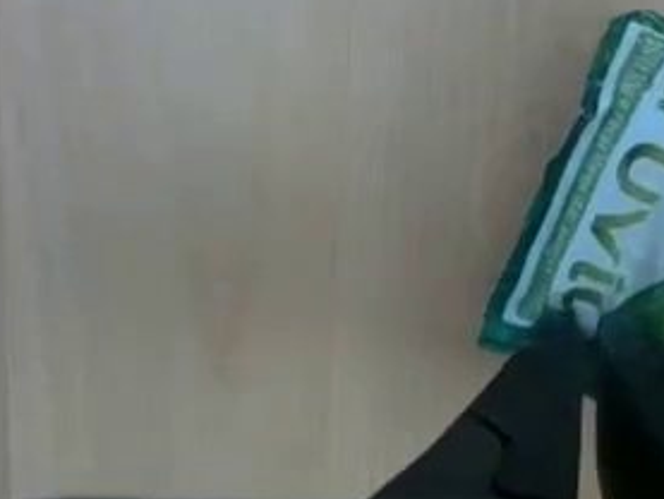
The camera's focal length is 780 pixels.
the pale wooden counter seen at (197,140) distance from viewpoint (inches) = 4.2
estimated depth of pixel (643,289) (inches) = 3.6
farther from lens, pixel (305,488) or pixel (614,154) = pixel (305,488)
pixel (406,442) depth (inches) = 4.4
